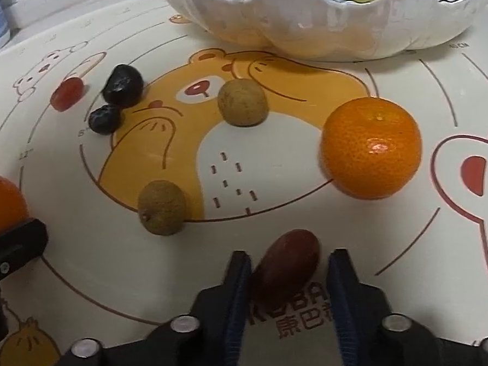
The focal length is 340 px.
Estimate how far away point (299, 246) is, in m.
0.12
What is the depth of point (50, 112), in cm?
21.0
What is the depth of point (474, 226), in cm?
14.0
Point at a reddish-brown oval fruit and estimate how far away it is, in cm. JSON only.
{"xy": [287, 263], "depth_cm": 11.7}
